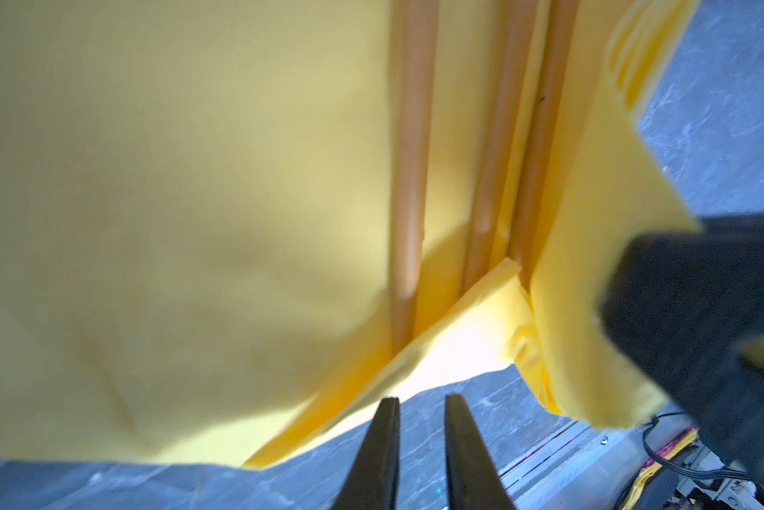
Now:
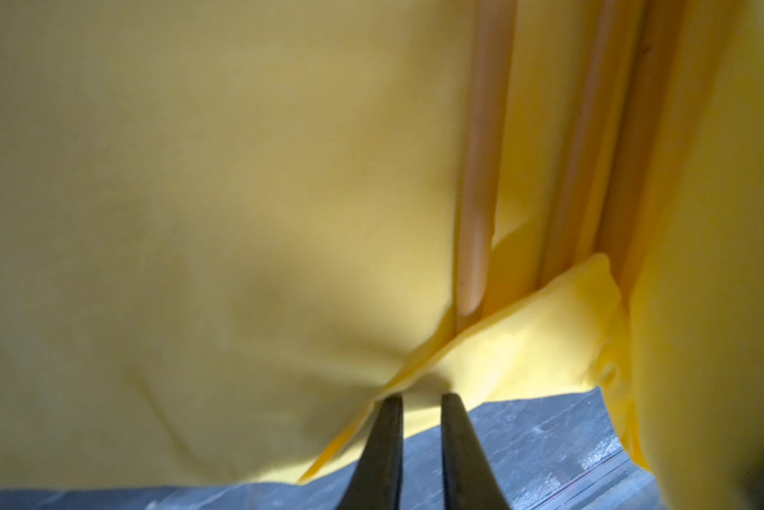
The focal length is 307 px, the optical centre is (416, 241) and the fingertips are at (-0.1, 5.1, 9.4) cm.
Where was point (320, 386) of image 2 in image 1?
[268, 370]
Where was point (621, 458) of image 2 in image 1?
[572, 432]
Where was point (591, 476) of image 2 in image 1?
[545, 450]
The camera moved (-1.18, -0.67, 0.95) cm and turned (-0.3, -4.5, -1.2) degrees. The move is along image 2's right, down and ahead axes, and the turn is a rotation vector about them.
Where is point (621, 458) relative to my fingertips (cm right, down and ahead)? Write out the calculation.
Same point in image 1: (572, 432)
Lens distortion: small
With the camera's turn undone = (572, 432) rotated by (0.3, 4.5, 1.2) degrees = (599, 442)
Disparity in x = 599 − 621 = -22 px
Pixels from centre = 599 − 416 = 183 px
Depth = (focal length × move right − pixels from centre × move ahead) / disparity = (307 × (-1.18) − 183 × 0.95) / (-22) = (-362.26 − 173.85) / (-22) = -536.11 / (-22) = 24.4 cm
Right of the camera ≈ 16.3 cm
Down from the camera ≈ 16.2 cm
From the fingertips = (right, down, depth) − fingertips = (16.3, 16.2, 24.4) − (-0.1, 5.1, 9.4) = (16.4, 11.1, 15.0) cm
Between the fingers? no
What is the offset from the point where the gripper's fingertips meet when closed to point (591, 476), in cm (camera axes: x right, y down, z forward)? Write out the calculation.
Same point in image 1: (545, 450)
Lens distortion: small
With the camera's turn undone = (545, 450) rotated by (0.3, 4.5, 1.2) degrees = (569, 458)
Disparity in x = 569 − 591 = -22 px
Pixels from centre = 569 − 416 = 153 px
Depth = (focal length × move right − pixels from centre × move ahead) / disparity = (307 × (-1.18) − 153 × 0.95) / (-22) = (-362.26 − 145.35) / (-22) = -507.61 / (-22) = 23.1 cm
Right of the camera ≈ 13.2 cm
Down from the camera ≈ 16.6 cm
From the fingertips = (right, down, depth) − fingertips = (13.2, 16.6, 23.1) − (-0.1, 5.1, 9.4) = (13.3, 11.5, 13.7) cm
Between the fingers? no
